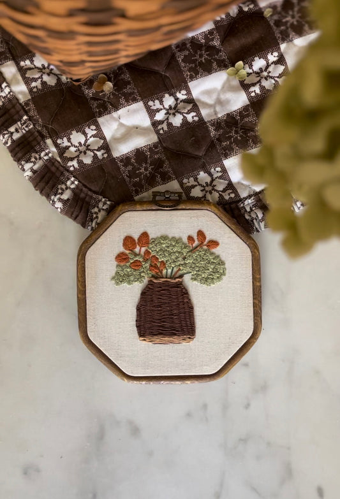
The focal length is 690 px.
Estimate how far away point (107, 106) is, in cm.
56.1
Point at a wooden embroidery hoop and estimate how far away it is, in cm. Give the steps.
Pixel: (169, 206)
Endpoints: (154, 193), (188, 382)
Size in pixels = √((188 - 154)² + (382 - 193)²) = 192 px
Actual size ≈ 15.8 cm
Depth = focal length × actual size / size in pixels = 690 × 15.8 / 192 = 56.8 cm
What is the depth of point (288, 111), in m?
0.33
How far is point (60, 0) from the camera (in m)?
0.39
